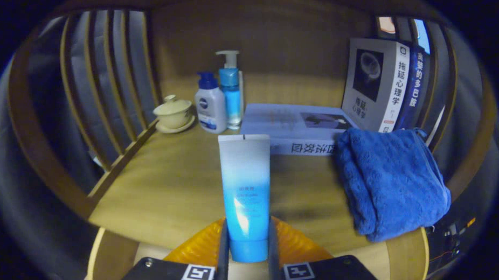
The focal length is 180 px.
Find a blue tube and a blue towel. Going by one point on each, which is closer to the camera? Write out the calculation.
Blue tube: at (245, 190), depth ≈ 11.8 cm
Blue towel: at (390, 184), depth ≈ 14.6 cm
Depths: 11.8 < 14.6
Closer to the camera: blue tube
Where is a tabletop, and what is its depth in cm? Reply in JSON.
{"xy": [169, 184], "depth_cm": 23.6}
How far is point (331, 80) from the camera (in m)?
0.351
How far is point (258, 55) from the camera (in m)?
0.323
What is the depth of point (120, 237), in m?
0.163
